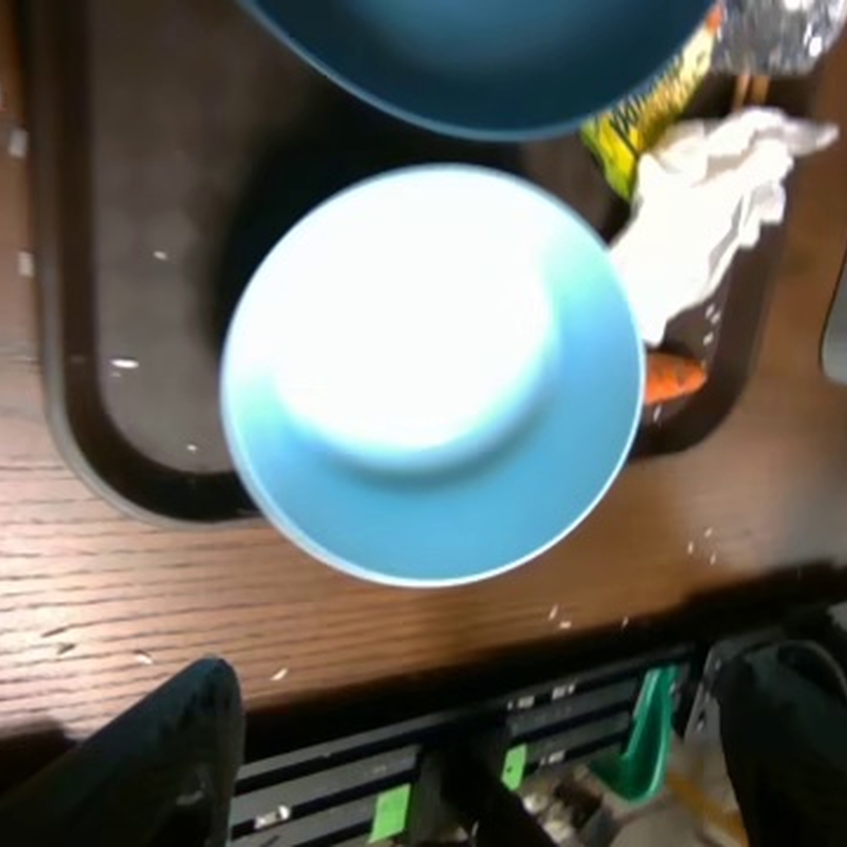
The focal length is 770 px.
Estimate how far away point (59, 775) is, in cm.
6.3
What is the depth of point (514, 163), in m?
0.275
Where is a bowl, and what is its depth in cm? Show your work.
Pixel: (434, 356)
Edges: (222, 375), (641, 375)
Size in pixels = 641 − 222 = 419 px
Physical size ≈ 12.5 cm
Depth = focal length × physical size ÷ size in pixels = 770 × 12.5 ÷ 419 = 23.0 cm
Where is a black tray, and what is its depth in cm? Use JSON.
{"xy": [198, 137], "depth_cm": 21.4}
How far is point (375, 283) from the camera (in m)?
0.240
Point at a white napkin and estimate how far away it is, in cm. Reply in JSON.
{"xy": [709, 191], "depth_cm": 30.6}
